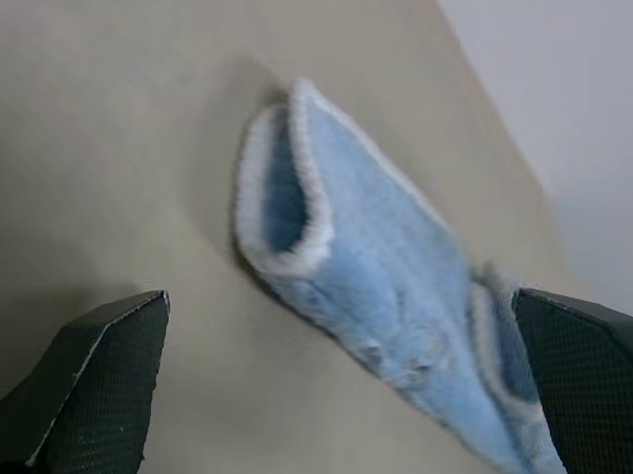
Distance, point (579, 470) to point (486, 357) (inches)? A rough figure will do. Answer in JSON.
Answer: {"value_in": 8}
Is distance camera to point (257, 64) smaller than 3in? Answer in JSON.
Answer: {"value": false}
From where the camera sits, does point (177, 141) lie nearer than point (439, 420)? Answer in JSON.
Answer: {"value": true}
